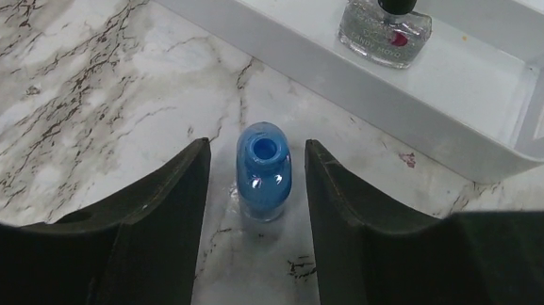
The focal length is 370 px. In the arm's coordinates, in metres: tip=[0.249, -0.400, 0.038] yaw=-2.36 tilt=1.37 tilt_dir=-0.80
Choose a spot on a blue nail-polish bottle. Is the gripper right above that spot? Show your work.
Blue nail-polish bottle: at (263, 150)
Where the gripper would land: (257, 148)
Error right in the picture ~ 0.002 m
Error up in the picture ~ -0.008 m
Picture right, in the arm's axes = (cos(yaw), sin(yaw)) = (cos(-2.36), sin(-2.36)) = (-0.710, -0.704)
Picture up, in the arm's axes = (-sin(yaw), cos(yaw)) = (0.704, -0.710)
Move = error right * picture right + error up * picture up = 0.002 * (-0.710, -0.704) + (-0.008) * (0.704, -0.710) = (-0.007, 0.004) m
Goal = tip + move = (0.249, -0.400) + (-0.007, 0.004) = (0.242, -0.396) m
Length of the move = sqrt((-0.007)**2 + 0.004**2) = 0.008 m
Lined up (within 0.02 m)? 0.008 < 0.02, so yes
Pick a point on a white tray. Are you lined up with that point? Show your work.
White tray: at (466, 106)
Where the gripper would land: (257, 148)
Error right in the picture ~ 0.105 m
Error up in the picture ~ 0.032 m
Picture right, in the arm's axes = (cos(yaw), sin(yaw)) = (cos(-2.36), sin(-2.36)) = (-0.710, -0.704)
Picture up, in the arm's axes = (-sin(yaw), cos(yaw)) = (0.704, -0.710)
Move = error right * picture right + error up * picture up = 0.105 * (-0.710, -0.704) + 0.032 * (0.704, -0.710) = (-0.052, -0.097) m
Goal = tip + move = (0.249, -0.400) + (-0.052, -0.097) = (0.197, -0.497) m
Length of the move = sqrt((-0.052)**2 + (-0.097)**2) = 0.110 m
Lined up (within 0.02 m)? 0.110 >= 0.02, so no
